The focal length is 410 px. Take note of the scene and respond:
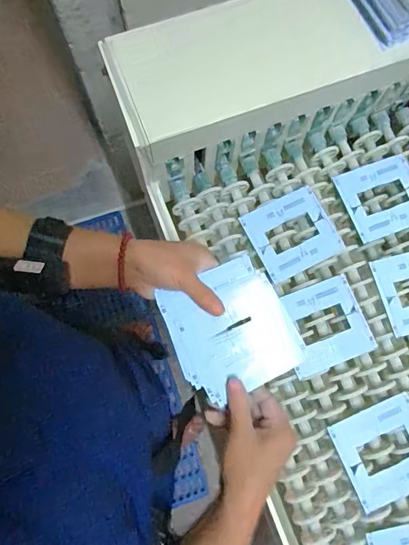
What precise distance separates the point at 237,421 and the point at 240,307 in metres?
0.11

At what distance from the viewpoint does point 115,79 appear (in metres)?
0.54

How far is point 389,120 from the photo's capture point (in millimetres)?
609

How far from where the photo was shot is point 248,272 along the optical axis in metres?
0.44

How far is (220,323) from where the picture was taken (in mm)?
430

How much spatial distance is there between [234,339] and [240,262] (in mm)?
82

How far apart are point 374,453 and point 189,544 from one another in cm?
24.6

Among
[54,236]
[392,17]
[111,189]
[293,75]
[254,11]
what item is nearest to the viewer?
[54,236]

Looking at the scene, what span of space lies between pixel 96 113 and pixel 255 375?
0.87 metres

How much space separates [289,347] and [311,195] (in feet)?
0.75

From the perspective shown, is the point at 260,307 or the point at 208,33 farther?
the point at 208,33

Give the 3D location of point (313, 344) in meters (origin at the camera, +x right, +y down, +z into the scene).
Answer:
(0.136, 0.090, 0.507)

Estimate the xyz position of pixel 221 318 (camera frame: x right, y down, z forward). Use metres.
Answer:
(0.018, 0.048, 0.430)

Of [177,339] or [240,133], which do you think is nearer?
[177,339]

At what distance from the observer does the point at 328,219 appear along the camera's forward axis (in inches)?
21.52

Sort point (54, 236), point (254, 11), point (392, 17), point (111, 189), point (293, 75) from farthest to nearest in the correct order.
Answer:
point (111, 189) > point (293, 75) > point (254, 11) > point (392, 17) > point (54, 236)

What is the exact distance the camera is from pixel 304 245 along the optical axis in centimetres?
53.4

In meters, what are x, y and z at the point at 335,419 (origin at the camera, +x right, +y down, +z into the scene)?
(0.159, 0.178, 0.493)

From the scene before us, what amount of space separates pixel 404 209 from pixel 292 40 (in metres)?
0.30

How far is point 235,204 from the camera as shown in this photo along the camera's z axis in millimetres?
560

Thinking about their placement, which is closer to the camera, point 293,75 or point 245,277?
point 245,277

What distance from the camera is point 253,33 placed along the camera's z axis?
0.57m

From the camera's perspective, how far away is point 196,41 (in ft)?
1.81
